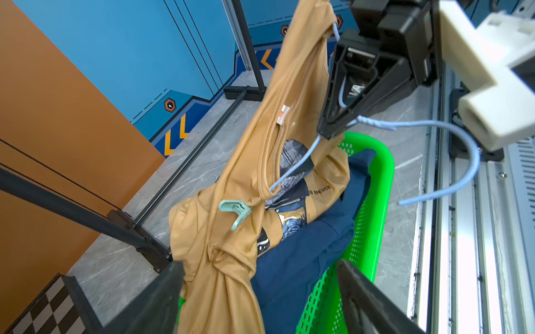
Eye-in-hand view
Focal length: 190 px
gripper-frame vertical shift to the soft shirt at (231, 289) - 0.135 m down
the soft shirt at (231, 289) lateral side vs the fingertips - left
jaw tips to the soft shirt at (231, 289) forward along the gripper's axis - 0.073 m
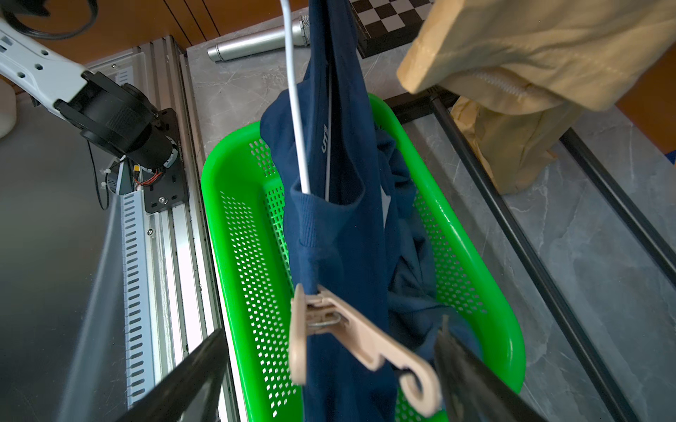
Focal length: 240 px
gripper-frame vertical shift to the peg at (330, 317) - 0.002 m up
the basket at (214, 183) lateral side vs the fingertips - left
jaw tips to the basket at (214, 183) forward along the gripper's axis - 0.223 m
